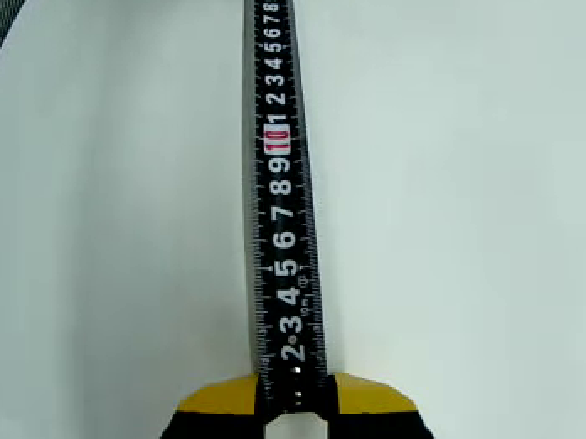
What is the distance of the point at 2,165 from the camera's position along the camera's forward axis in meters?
0.152

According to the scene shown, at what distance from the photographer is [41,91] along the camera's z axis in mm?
163

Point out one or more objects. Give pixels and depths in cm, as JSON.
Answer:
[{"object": "blade", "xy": [280, 163], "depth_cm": 13.5}]

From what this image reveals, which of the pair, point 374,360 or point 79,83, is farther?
point 79,83

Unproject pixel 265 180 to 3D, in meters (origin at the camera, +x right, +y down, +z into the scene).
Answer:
(-0.010, -0.015, 0.133)

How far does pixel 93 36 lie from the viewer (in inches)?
6.75

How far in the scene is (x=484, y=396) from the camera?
120 millimetres

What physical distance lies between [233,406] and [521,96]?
19.1cm

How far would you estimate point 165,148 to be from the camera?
0.150 m

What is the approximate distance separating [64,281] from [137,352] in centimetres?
4.8

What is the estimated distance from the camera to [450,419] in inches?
4.65

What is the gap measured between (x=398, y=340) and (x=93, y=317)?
0.126 m

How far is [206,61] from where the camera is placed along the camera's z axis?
6.34 inches

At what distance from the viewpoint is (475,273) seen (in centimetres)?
13.2

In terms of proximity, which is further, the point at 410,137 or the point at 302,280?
the point at 410,137

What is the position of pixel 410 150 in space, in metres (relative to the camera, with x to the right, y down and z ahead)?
(0.050, -0.030, 0.146)

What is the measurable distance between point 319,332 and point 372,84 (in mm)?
112
